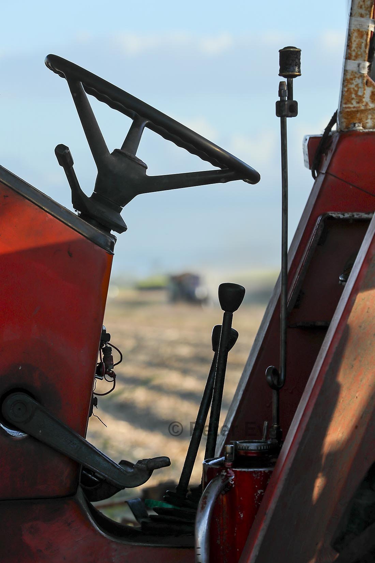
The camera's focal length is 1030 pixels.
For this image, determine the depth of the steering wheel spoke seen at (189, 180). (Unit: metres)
1.76 metres.
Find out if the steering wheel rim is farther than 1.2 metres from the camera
Yes.
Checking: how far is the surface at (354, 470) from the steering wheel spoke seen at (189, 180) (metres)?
0.57 metres.
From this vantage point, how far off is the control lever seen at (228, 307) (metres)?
1.85 metres.
